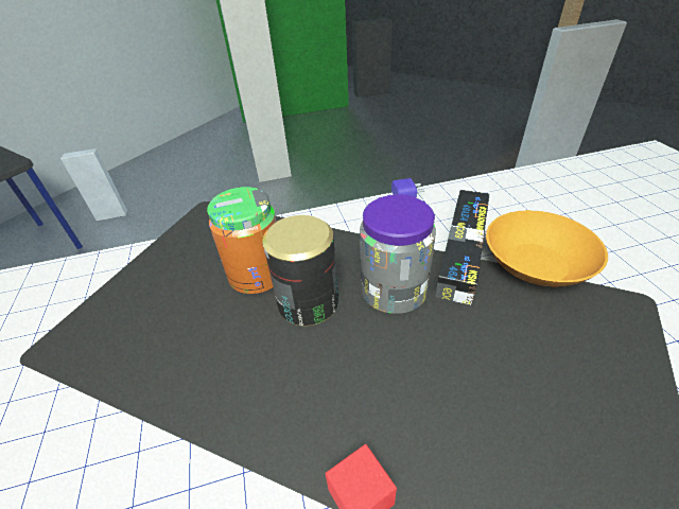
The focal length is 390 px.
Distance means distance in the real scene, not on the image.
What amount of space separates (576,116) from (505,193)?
107.2 cm

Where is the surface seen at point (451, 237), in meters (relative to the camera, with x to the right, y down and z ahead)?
(0.144, -0.023, 0.500)

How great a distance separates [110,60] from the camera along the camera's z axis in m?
2.29

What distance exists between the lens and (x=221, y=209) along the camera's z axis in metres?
0.43

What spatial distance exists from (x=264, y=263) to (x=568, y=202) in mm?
478

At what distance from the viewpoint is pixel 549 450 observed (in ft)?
1.10

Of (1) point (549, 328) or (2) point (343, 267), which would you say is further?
(2) point (343, 267)

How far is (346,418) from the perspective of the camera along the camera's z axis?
36.6cm

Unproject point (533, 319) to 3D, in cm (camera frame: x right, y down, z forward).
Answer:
(22.0, 7.4, 44.0)

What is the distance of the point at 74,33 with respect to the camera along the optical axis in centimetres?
209.2

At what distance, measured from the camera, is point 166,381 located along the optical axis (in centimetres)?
40.5

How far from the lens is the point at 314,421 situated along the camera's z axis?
0.36 meters

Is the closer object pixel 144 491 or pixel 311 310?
pixel 144 491

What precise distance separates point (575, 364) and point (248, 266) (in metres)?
0.36

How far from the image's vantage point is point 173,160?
8.332 feet

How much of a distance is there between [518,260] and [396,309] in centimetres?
18.9

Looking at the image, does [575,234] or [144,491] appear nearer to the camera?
[144,491]
